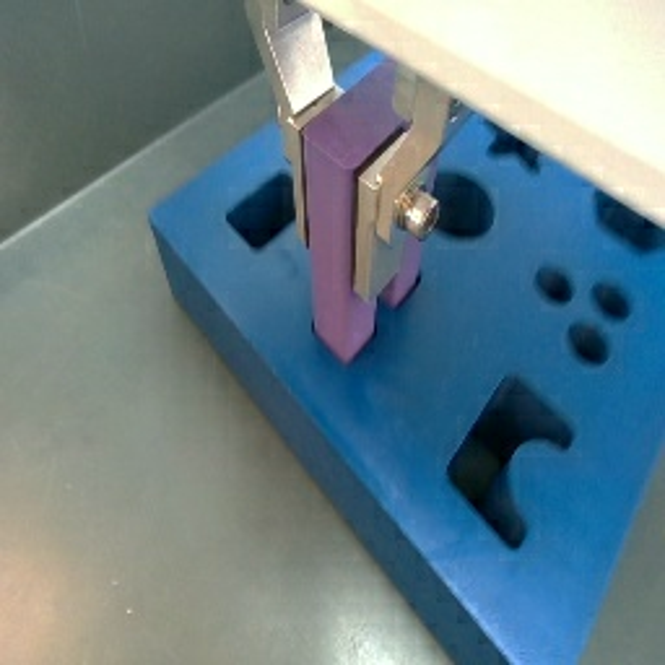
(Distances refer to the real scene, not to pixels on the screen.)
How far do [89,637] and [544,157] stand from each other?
299 millimetres

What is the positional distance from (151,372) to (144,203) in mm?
109

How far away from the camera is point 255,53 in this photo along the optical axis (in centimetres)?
35.4

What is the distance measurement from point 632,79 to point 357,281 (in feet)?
0.306

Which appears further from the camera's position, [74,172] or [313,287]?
[74,172]

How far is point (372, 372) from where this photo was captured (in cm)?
17.2

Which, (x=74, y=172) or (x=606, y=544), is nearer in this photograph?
(x=606, y=544)

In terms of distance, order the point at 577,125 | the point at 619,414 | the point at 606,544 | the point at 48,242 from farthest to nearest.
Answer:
1. the point at 48,242
2. the point at 619,414
3. the point at 606,544
4. the point at 577,125

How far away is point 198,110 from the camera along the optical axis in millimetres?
334

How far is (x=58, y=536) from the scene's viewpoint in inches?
7.36

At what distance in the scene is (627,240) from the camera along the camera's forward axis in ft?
0.786

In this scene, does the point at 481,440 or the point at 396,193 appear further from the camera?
the point at 481,440

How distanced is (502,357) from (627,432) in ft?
0.170

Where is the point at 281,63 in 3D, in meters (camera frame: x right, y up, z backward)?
(-0.013, 0.061, -0.121)

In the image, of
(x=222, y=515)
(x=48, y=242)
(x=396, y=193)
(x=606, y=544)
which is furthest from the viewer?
(x=48, y=242)

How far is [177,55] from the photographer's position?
307 mm

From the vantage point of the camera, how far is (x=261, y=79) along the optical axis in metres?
0.360

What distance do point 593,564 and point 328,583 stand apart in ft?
0.339

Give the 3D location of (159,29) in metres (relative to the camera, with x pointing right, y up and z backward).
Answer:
(-0.120, 0.165, -0.292)

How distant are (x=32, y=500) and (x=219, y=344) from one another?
0.104 metres

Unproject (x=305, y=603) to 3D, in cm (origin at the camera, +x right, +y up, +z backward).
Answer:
(-0.9, -9.0, -17.7)

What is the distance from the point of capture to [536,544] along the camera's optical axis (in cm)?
14.3

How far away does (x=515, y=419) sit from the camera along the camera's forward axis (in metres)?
0.185
